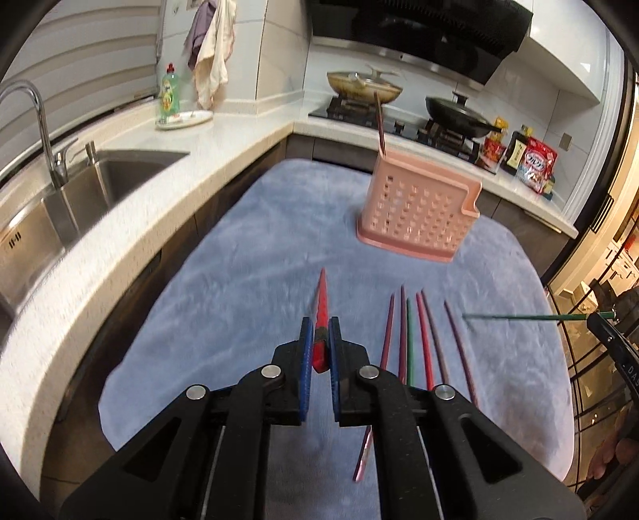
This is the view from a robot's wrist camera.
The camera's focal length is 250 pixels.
please estimate depth for the blue mat at 248,260
I need it in cm. No need to be exact. Leave out the unit. 33
depth from camera for pixel 515,186
I need it in cm. No need to be exact. Leave out the unit. 74
Pixel 182,138 — depth (cm)? No need to be exact. Leave out the unit. 51
What's the z-distance of pixel 281,50 from the camera (cm)? No need to be exact. Leave out the unit. 68
What's the camera depth reading for pixel 429,370 (cm)? No need to be exact. Leave out the unit. 25
